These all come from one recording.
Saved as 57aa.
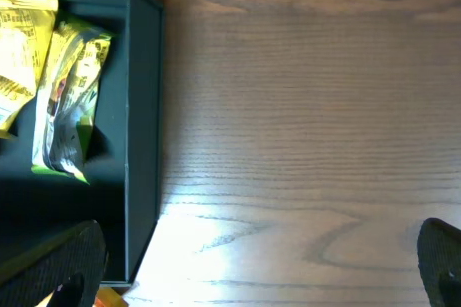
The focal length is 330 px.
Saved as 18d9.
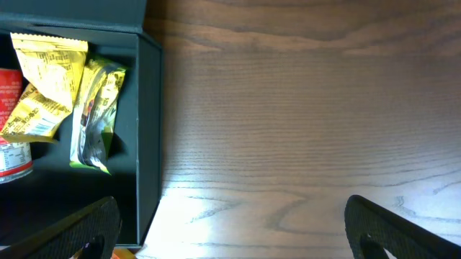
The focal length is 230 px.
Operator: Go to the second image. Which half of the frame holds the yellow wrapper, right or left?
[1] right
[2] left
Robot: [2]
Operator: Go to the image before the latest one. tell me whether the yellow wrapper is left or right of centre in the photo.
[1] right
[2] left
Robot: [2]
